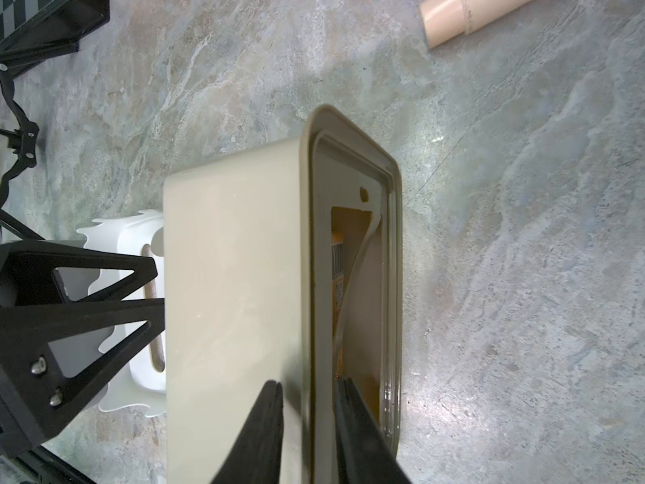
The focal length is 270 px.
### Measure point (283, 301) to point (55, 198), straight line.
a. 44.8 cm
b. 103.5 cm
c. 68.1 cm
a. 44.8 cm

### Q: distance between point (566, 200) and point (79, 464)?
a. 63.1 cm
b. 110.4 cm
a. 63.1 cm

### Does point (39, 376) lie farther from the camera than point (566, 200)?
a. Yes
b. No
b. No

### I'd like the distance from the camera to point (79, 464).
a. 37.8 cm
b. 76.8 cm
a. 37.8 cm

